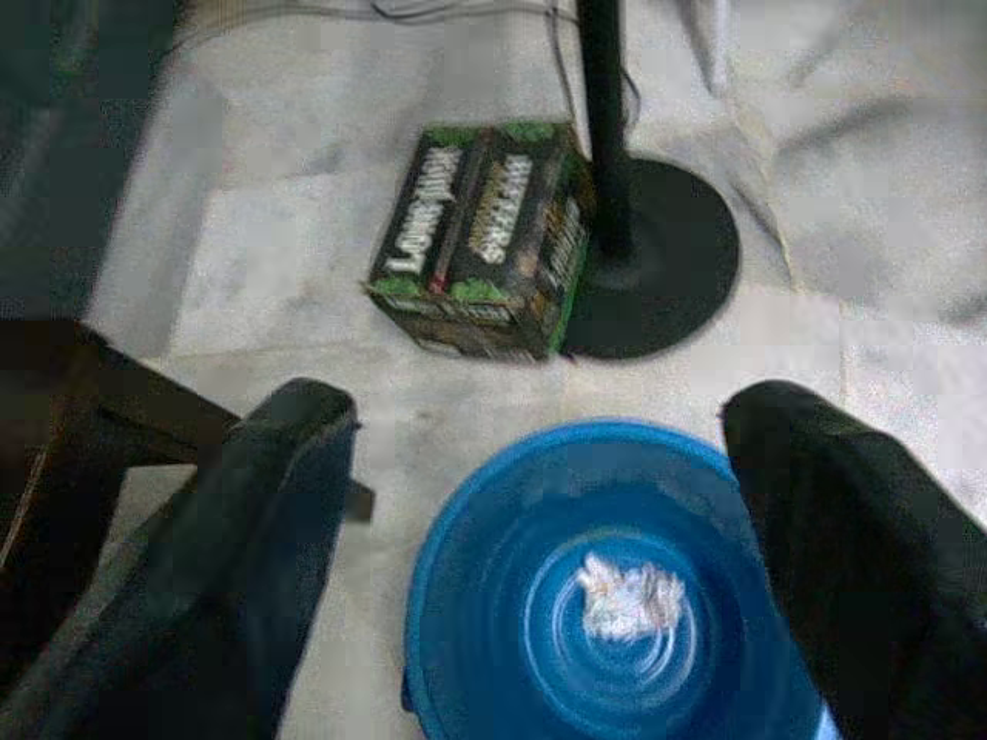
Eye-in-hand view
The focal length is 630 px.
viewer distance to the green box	63.1 cm
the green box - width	22.0 cm
